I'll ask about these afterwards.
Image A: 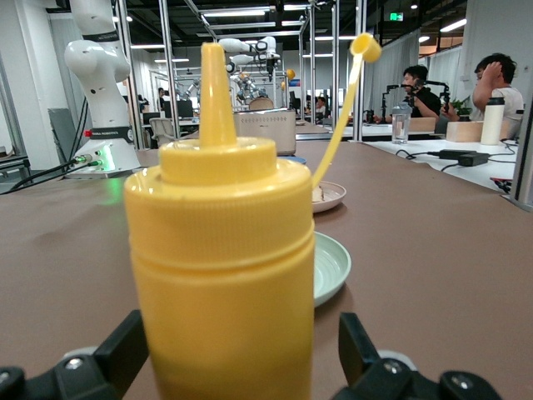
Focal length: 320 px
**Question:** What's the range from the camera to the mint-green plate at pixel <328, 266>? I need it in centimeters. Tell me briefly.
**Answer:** 35.9 centimetres.

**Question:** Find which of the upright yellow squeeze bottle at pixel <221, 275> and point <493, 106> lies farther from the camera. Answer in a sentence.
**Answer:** I think point <493, 106>.

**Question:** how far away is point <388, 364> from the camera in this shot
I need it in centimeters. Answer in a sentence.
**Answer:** It's roughly 10.3 centimetres from the lens.

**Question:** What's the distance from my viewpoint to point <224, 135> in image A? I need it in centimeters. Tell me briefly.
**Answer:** Depth: 9.2 centimetres.

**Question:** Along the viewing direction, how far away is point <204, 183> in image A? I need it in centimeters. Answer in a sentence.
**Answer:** It's about 8.2 centimetres away.

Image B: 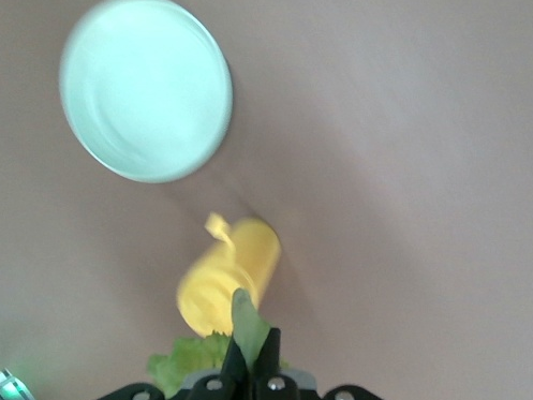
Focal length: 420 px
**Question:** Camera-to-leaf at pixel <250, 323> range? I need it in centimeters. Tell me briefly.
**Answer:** About 15.6 centimetres from the camera.

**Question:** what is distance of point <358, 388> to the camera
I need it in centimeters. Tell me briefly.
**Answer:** Maybe 11.1 centimetres.

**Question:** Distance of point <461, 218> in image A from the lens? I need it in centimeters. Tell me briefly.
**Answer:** 52.1 centimetres or so.

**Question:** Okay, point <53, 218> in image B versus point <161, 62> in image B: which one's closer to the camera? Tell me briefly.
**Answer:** point <161, 62> in image B

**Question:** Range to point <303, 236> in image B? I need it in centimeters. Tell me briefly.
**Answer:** 48.9 centimetres from the camera.

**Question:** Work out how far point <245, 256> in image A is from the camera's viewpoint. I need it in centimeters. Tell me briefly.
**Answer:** 8.3 centimetres.

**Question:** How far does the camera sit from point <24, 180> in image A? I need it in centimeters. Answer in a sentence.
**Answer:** It's 90.3 centimetres away.

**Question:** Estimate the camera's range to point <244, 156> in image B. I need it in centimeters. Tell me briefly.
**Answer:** Around 48.6 centimetres.

